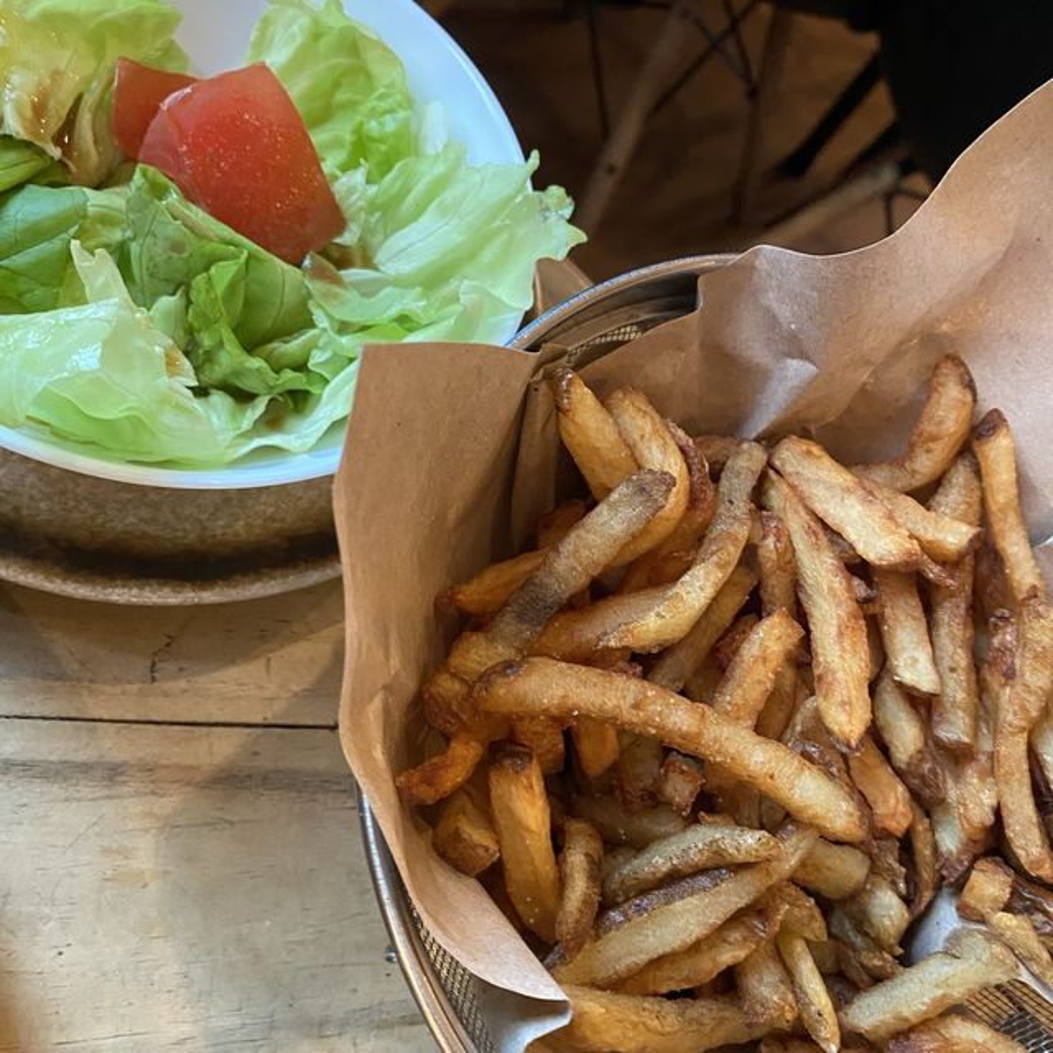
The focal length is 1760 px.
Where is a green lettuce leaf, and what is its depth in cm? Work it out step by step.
Position in the image: (198, 252)
Edges: (127, 208), (305, 328)
Apparent size = √((305 − 127)² + (328 − 208)²) = 215 px
Real size ≈ 5.4 cm
Distance from the camera = focal length × real size / apparent size = 1760 × 5.4 / 215 = 44.2 cm
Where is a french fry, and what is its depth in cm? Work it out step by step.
Position in the image: (678, 734)
Edges: (494, 668), (859, 810)
Apparent size = √((859 − 494)² + (810 − 668)²) = 392 px
Real size ≈ 8.5 cm
Distance from the camera = focal length × real size / apparent size = 1760 × 8.5 / 392 = 38.2 cm
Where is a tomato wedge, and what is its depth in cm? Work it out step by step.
Position in the image: (247, 160)
Edges: (178, 92), (328, 242)
Apparent size = √((328 − 178)² + (242 − 92)²) = 212 px
Real size ≈ 5.5 cm
Distance from the camera = focal length × real size / apparent size = 1760 × 5.5 / 212 = 45.7 cm
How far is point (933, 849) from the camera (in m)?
0.417
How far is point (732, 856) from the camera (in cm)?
37.8
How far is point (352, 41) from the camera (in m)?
0.496
